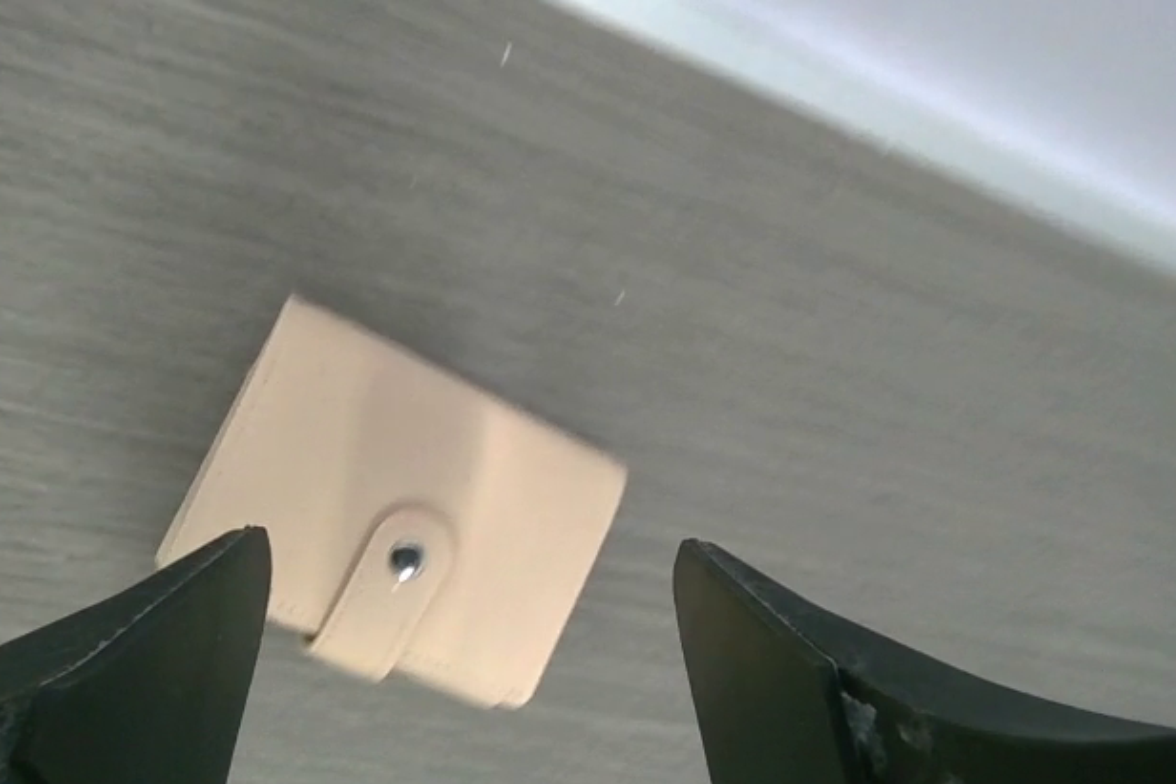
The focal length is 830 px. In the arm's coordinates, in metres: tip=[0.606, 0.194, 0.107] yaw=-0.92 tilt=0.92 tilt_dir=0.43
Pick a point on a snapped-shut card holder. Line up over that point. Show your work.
Snapped-shut card holder: at (432, 506)
Spot straight below the gripper: (398, 529)
Offset right in the picture ≈ 0.009 m
Offset up in the picture ≈ 0.006 m
Picture right, in the arm's axes = (cos(yaw), sin(yaw)) = (cos(-0.92), sin(-0.92)) = (0.606, -0.796)
Picture up, in the arm's axes = (-sin(yaw), cos(yaw)) = (0.796, 0.606)
Move = offset right × picture right + offset up × picture up = 0.009 × (0.606, -0.796) + 0.006 × (0.796, 0.606) = (0.010, -0.004) m
Target = tip + move = (0.606, 0.194) + (0.010, -0.004) = (0.616, 0.190) m
Distance to move = √(0.010² + (-0.004)²) = 0.011 m
Lined up to begin with (within 0.02 m)? 0.011 < 0.02, so yes
